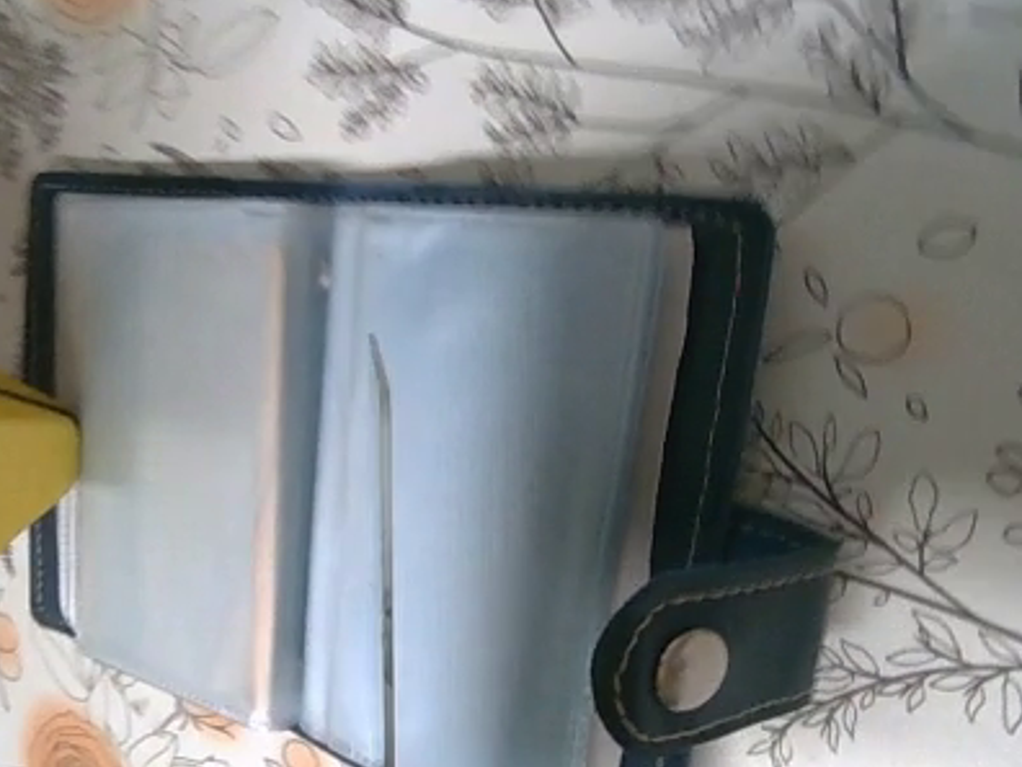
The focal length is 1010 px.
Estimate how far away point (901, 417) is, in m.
0.132
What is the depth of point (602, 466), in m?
0.143
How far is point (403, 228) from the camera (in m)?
0.161
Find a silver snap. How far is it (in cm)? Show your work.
Position in the image: (692, 664)
Endpoints: (660, 699), (720, 639)
Apparent size = √((720 − 660)² + (699 − 639)²) = 85 px
Physical size ≈ 1.1 cm
Depth = focal length × physical size / apparent size = 1010 × 1.1 / 85 = 13.1 cm
